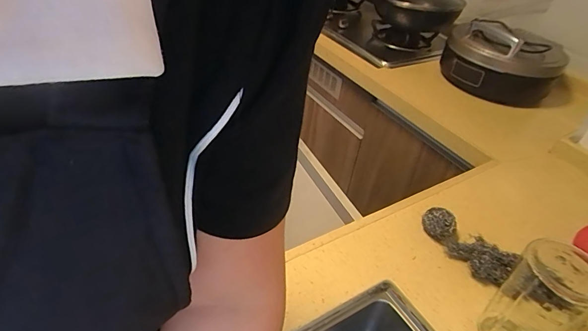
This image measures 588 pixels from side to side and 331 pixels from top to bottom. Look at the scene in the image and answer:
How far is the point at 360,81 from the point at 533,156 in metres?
0.491

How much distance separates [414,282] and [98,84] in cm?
52.3

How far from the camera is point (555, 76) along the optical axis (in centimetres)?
92.9

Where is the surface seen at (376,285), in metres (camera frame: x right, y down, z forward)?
(0.121, 0.176, 0.536)

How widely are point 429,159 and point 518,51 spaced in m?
0.361

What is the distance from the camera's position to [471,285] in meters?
0.548

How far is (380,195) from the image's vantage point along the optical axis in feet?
3.800

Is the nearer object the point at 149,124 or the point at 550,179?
the point at 149,124

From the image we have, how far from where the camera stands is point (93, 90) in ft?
0.386

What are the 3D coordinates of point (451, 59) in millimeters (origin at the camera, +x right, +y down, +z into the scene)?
(451, -303, 1047)

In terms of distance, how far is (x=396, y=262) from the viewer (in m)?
0.562

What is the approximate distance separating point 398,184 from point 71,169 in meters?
1.042

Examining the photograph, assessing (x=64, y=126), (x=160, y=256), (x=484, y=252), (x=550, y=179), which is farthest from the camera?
(x=550, y=179)

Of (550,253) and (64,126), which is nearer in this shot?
(64,126)

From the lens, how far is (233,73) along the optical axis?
15.1cm

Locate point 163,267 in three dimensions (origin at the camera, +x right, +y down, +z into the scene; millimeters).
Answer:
(-53, 42, 149)

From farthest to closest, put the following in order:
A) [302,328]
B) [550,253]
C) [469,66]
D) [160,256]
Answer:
1. [469,66]
2. [302,328]
3. [550,253]
4. [160,256]

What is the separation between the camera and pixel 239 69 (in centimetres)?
15.1

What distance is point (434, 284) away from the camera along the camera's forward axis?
0.540 m

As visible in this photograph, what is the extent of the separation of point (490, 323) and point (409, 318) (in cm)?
10.4

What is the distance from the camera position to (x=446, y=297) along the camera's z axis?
1.714 feet

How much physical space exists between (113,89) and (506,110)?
1.094 meters

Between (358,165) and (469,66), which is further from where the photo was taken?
(358,165)
